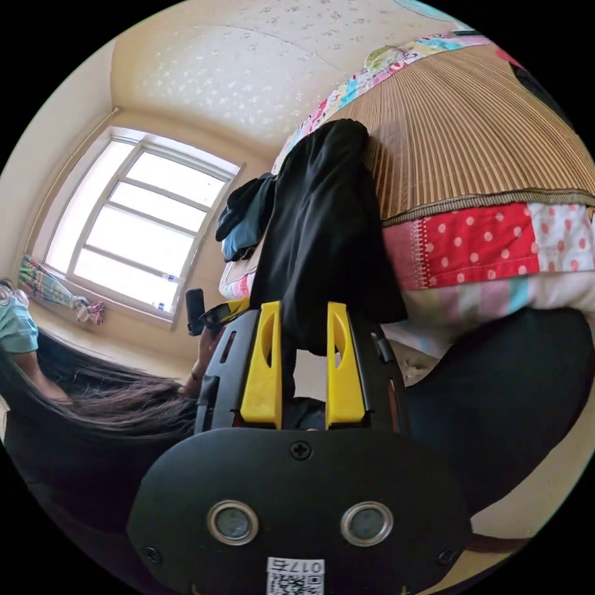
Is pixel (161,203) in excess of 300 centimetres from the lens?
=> No
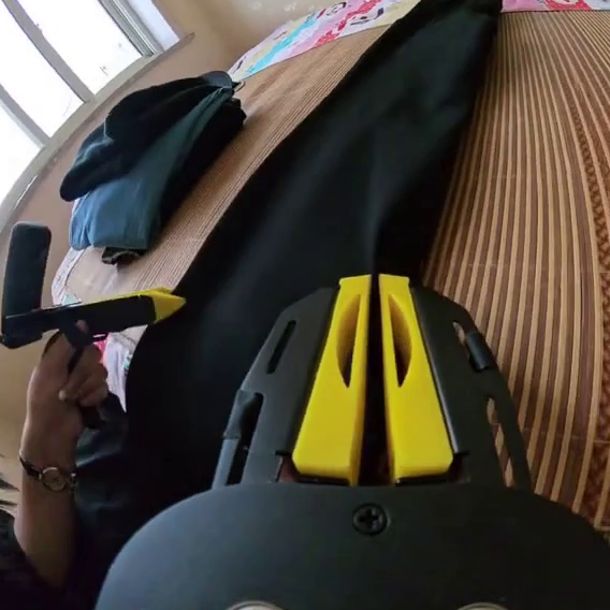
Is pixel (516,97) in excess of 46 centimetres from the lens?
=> No
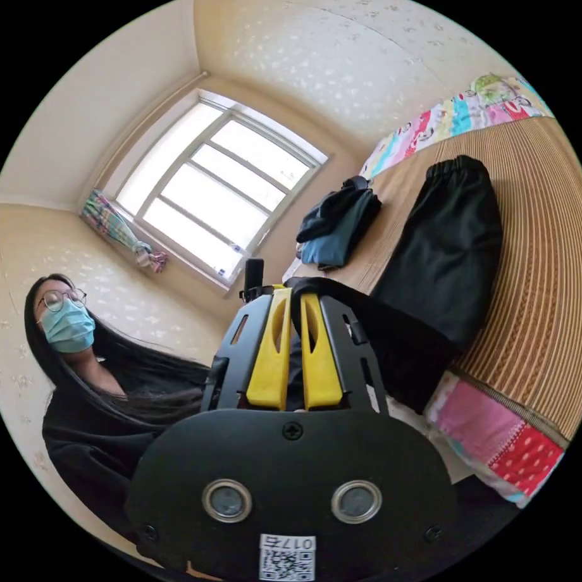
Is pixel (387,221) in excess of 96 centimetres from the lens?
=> No
